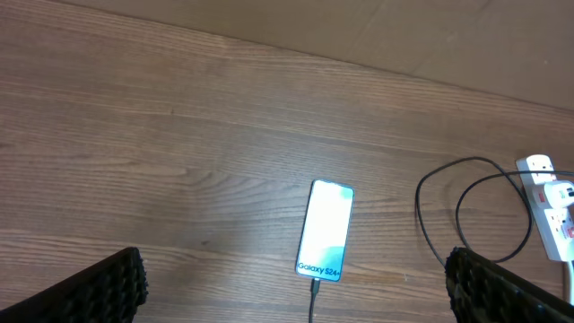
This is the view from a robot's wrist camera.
| the phone at <327, 219> forward offset from the gripper tips along the tool axis | 12.9 in |
| the phone at <327, 219> lateral side vs the fingertips | right |
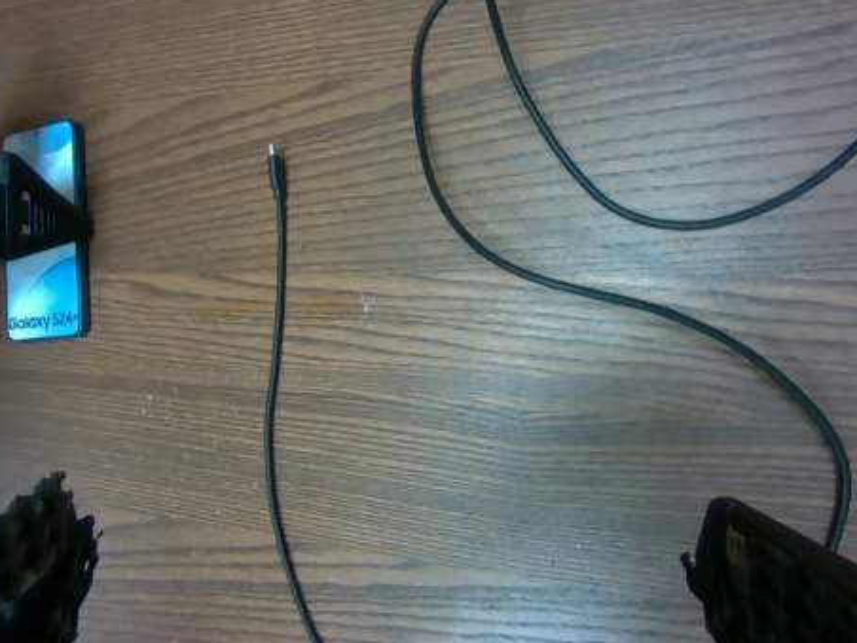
| the phone at <48, 287> forward offset from the gripper tips along the tool axis | 13.0 in |
| the phone at <48, 287> lateral side vs the fingertips | left |
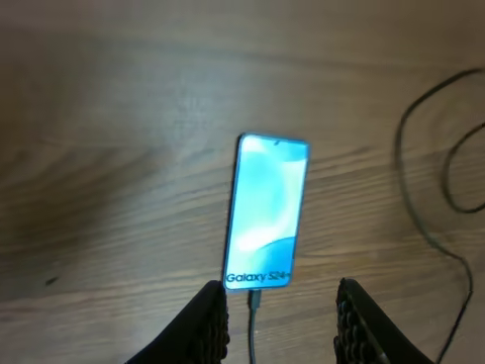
| the phone at <273, 156> forward offset from the gripper tips along the tool axis | 9.2 in |
